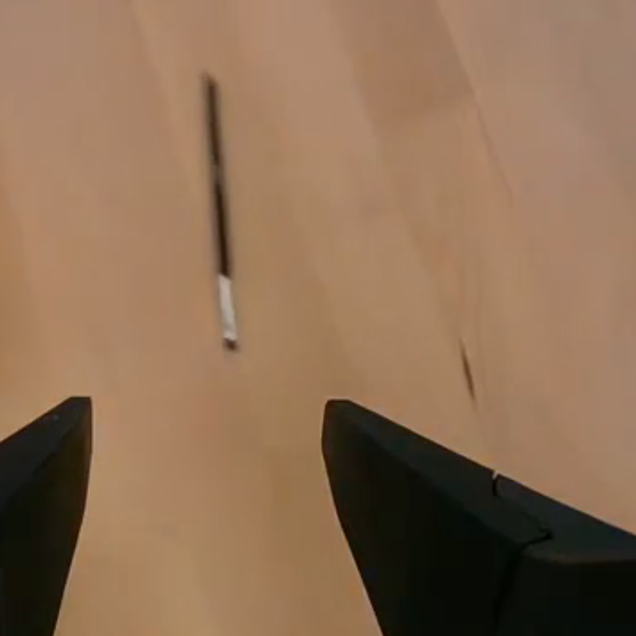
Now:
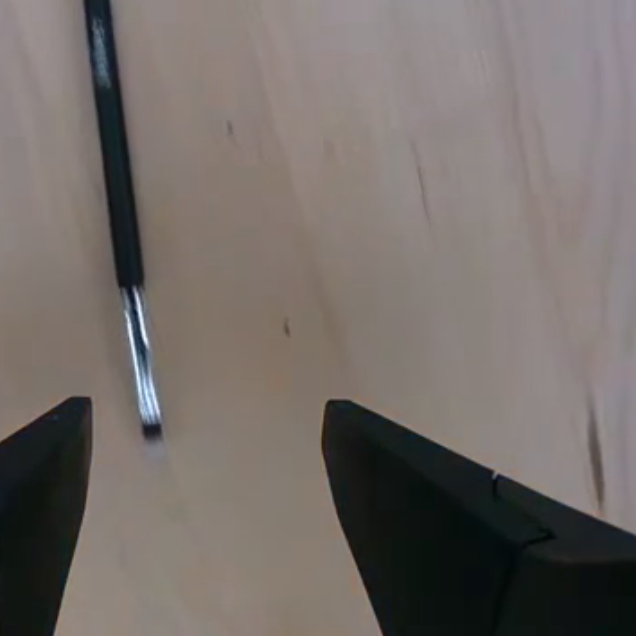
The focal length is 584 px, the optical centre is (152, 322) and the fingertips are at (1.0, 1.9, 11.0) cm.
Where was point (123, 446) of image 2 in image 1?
[213, 353]
